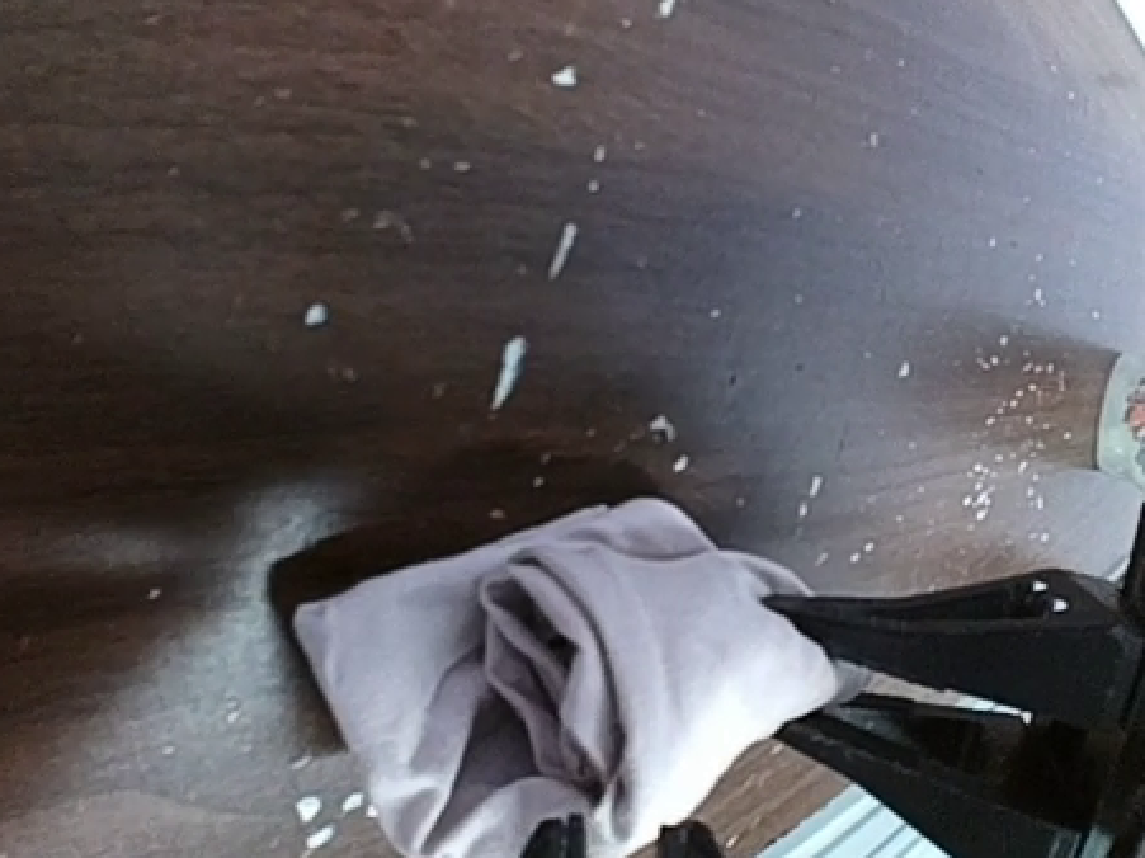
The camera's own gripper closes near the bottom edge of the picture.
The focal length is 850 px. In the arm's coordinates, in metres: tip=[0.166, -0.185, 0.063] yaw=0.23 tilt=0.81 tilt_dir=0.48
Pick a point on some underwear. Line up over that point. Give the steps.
Underwear: pixel (547, 709)
Going straight down, the gripper lands at: (452, 727)
Gap right in the picture ≈ 0.013 m
Gap up in the picture ≈ 0.001 m
Picture right, in the arm's axes = (cos(yaw), sin(yaw)) = (cos(0.23), sin(0.23)) = (0.974, 0.228)
Picture up, in the arm's axes = (-sin(yaw), cos(yaw)) = (-0.228, 0.974)
Move = gap right * picture right + gap up * picture up = 0.013 * (0.974, 0.228) + 0.001 * (-0.228, 0.974) = (0.012, 0.004) m
New position = tip + move = (0.166, -0.185) + (0.012, 0.004) = (0.178, -0.181) m
Length of the move = sqrt(0.012^2 + 0.004^2) = 0.013 m
Already lined up (within 0.02 m)? 0.013 < 0.02, so yes
